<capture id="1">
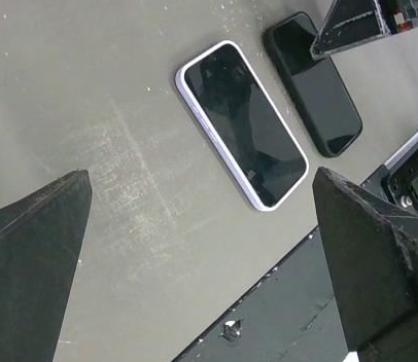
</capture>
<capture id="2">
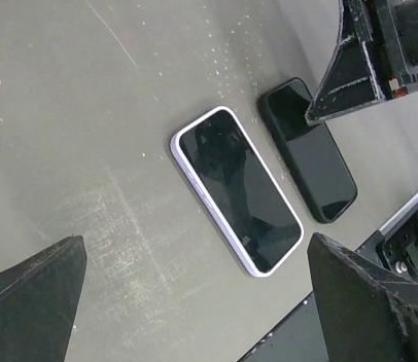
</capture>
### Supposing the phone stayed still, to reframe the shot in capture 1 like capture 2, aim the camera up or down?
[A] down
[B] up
[B] up

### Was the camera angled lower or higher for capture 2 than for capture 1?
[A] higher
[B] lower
[A] higher

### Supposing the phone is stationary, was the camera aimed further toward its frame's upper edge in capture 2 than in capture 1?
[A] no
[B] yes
[B] yes

